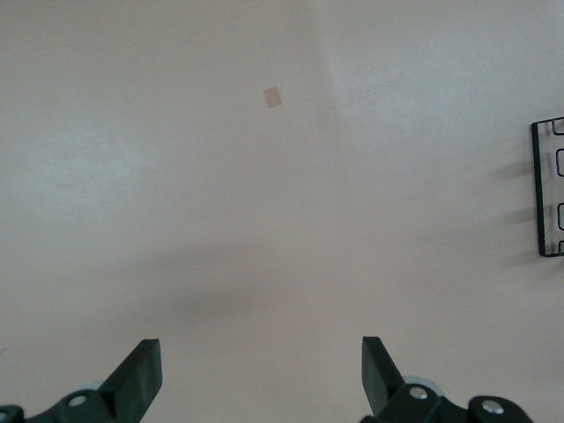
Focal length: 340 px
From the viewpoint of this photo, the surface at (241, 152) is 570 mm away.
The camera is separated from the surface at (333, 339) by 610 mm.
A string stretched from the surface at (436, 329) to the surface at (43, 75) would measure 798 mm.
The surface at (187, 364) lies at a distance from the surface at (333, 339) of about 273 mm.
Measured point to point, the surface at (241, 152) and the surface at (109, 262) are 305 mm apart.
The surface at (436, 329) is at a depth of 601 mm.
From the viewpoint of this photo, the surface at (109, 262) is 604 mm away.
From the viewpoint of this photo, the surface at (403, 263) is 586 mm away.
